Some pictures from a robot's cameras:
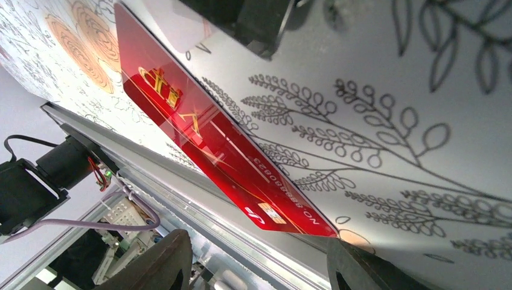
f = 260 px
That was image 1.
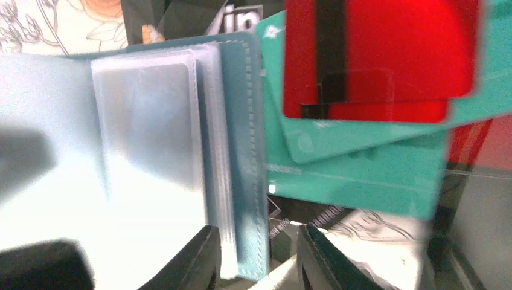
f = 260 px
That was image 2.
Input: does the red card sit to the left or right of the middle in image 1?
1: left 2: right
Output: 1: left
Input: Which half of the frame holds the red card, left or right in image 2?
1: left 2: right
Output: 2: right
